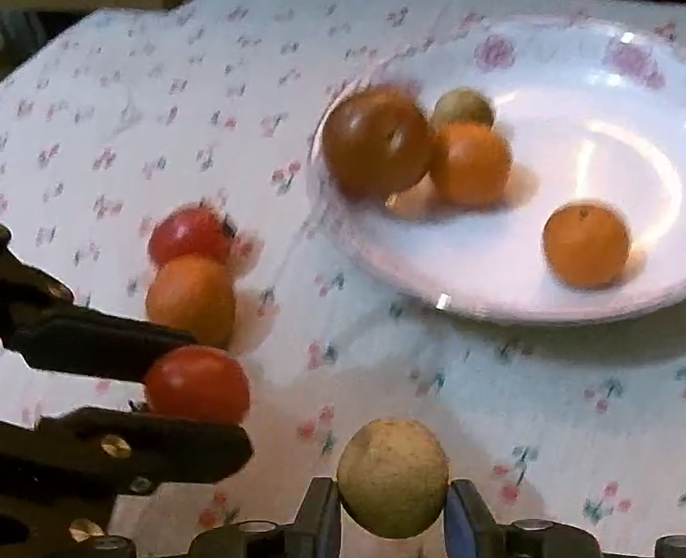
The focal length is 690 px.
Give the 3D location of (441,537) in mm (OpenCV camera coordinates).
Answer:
(28, 74, 187)

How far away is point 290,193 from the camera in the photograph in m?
0.299

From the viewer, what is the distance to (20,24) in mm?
731

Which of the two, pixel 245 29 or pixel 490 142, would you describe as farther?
pixel 245 29

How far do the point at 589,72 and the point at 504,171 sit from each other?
89 millimetres

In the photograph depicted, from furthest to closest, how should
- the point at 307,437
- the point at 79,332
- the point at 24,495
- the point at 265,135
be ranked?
the point at 265,135
the point at 307,437
the point at 79,332
the point at 24,495

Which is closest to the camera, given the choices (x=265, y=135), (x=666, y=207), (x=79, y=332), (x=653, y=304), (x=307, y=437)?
(x=79, y=332)

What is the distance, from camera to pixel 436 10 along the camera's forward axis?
0.386 metres

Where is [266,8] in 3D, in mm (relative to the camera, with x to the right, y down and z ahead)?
(-52, -177, 426)

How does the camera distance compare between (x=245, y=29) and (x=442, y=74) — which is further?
(x=245, y=29)

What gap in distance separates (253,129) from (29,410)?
17.2cm

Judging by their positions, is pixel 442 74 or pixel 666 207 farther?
pixel 442 74

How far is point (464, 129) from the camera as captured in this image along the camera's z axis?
25.3 cm

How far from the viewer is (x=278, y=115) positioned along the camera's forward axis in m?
0.341

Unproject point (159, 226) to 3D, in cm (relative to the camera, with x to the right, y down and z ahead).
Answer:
(-7.3, -2.1, 27.0)

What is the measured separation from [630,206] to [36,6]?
51.4 cm

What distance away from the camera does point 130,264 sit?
11.43 inches

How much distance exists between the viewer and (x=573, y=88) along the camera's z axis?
29.7cm

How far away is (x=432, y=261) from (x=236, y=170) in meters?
0.116

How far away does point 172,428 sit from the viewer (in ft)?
0.465

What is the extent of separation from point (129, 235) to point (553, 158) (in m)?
0.188

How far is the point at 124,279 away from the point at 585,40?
0.233 m

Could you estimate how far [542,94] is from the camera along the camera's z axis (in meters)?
0.300
